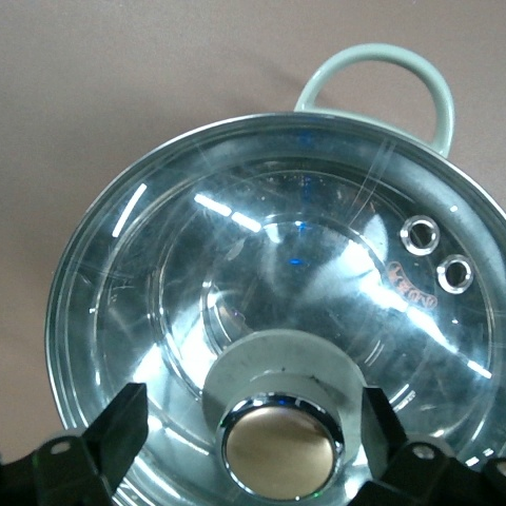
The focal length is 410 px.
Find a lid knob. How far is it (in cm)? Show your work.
Pixel: (279, 443)
Edges: (222, 452), (335, 452)
Apparent span = 335 − 222 = 113 px
Actual span ≈ 3.8 cm
Depth = focal length × actual span ÷ apparent span = 410 × 3.8 ÷ 113 = 13.8 cm
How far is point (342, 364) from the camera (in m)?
0.16
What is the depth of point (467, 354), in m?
0.21
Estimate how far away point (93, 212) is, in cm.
18.4
